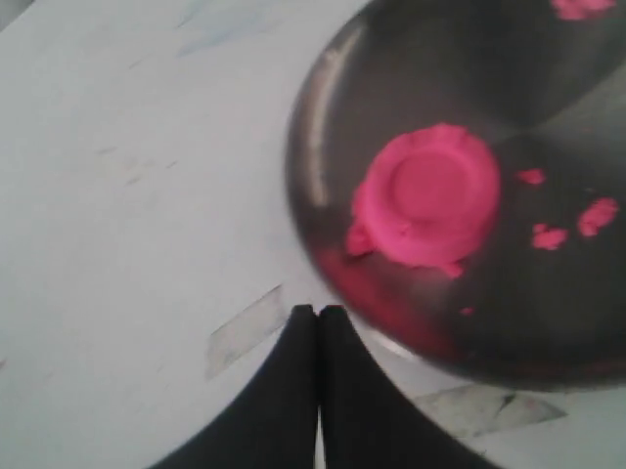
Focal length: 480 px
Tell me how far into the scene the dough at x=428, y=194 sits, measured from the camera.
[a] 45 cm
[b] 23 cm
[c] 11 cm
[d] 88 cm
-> b
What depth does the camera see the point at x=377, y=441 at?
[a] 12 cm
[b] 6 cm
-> b
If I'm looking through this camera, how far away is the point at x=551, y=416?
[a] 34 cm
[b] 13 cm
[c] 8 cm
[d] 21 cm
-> d
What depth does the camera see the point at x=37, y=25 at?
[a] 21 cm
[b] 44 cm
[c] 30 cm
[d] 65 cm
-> b
